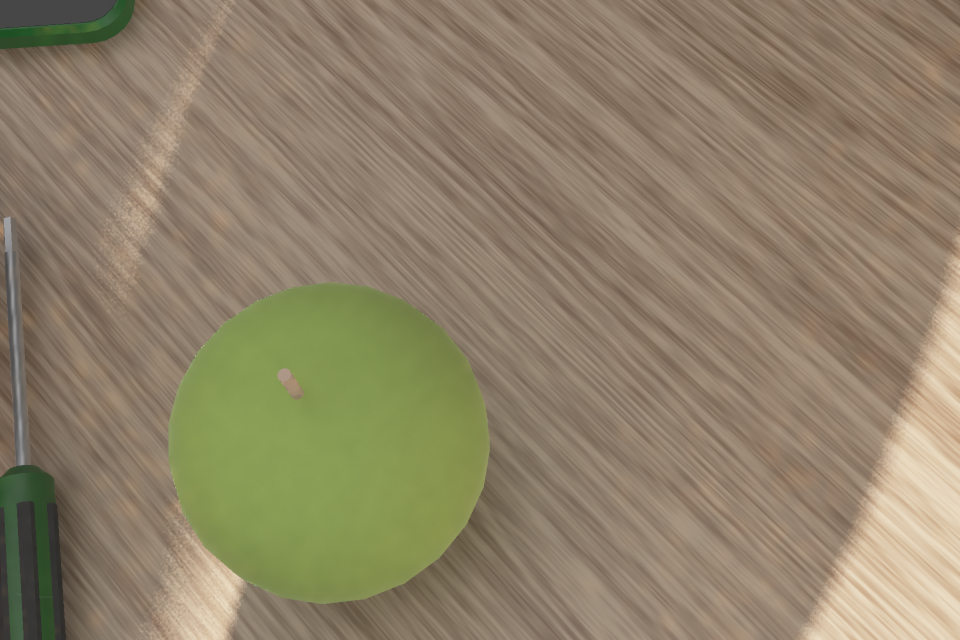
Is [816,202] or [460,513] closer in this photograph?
[460,513]

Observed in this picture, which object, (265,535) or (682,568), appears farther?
(682,568)

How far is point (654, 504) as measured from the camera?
28.7cm

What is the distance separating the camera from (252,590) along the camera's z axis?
0.948 ft

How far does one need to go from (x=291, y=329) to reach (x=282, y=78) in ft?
0.380

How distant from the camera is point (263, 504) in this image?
9.39 inches

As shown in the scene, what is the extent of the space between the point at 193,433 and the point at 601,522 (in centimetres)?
9.5

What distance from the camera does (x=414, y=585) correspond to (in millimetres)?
286

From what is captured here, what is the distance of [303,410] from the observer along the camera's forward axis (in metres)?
0.239

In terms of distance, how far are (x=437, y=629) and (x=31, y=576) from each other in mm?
90

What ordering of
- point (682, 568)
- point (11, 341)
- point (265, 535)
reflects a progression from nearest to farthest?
point (265, 535)
point (682, 568)
point (11, 341)

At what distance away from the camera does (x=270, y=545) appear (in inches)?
9.50

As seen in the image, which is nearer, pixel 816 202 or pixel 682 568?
pixel 682 568

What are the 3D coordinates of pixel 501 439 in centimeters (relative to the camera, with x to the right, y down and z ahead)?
(0.5, 2.8, 29.7)

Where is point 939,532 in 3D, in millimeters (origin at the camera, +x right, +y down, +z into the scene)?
(100, 46, 279)

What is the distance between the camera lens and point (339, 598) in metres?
0.256

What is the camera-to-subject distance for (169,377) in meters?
0.311

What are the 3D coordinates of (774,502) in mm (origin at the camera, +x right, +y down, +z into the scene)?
(65, 41, 285)

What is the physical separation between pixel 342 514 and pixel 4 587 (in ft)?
0.304

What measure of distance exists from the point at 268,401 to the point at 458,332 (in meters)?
0.077

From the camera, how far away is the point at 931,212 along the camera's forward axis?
1.009 feet

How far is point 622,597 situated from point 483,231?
0.096m

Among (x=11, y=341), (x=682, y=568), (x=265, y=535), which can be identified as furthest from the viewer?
(x=11, y=341)
